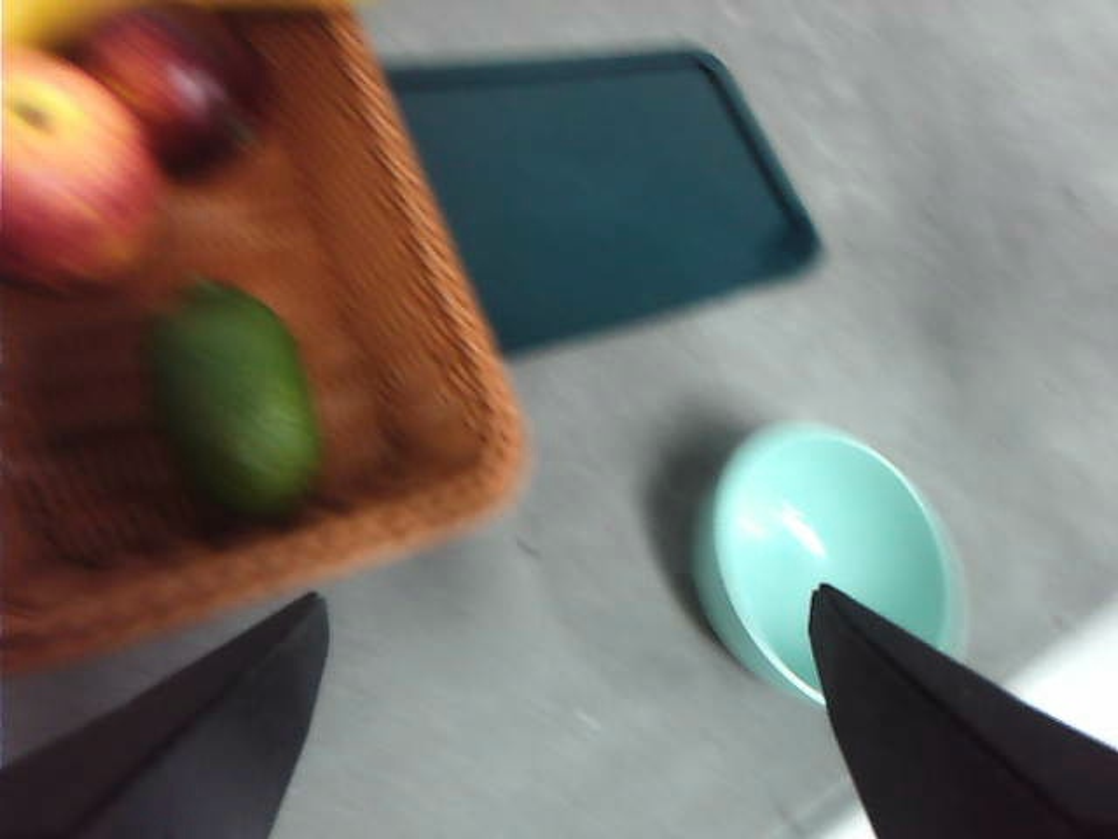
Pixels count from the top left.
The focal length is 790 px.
Would a person facing the camera need to reach to their right to get the teal bowl at (830, 551)?
(A) yes
(B) no
(B)
Suppose a robot must pull the avocado at (238, 399), not push it, so it lines up with the image centre. Which side of the avocado at (238, 399) should the gripper hold, left or right?
(A) left
(B) right
(B)
Picture this frame reflected across its vertical center line. On which side of the avocado at (238, 399), left or right, does the red apple at (62, 173) land?
(A) left
(B) right
(B)
